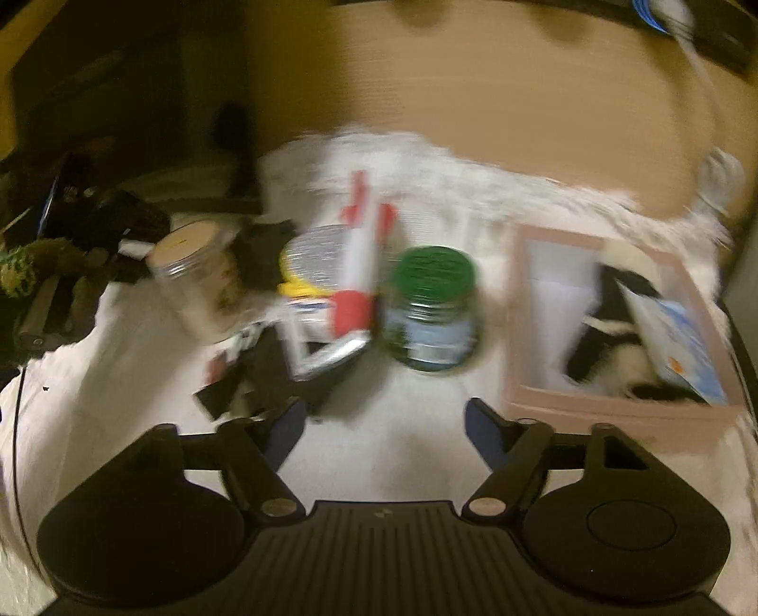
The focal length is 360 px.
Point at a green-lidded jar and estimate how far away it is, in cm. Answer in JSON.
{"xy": [430, 308], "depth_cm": 23.0}
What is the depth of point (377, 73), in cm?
33.2
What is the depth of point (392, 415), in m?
0.245
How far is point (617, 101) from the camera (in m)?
0.269
